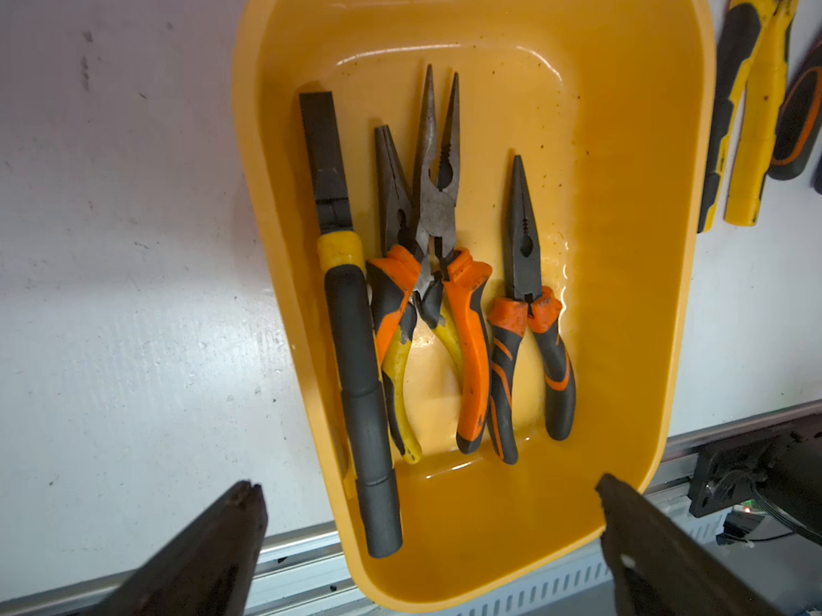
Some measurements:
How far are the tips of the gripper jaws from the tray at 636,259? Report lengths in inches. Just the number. 5.8
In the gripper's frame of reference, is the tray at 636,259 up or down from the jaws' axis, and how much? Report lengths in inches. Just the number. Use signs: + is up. 1.0
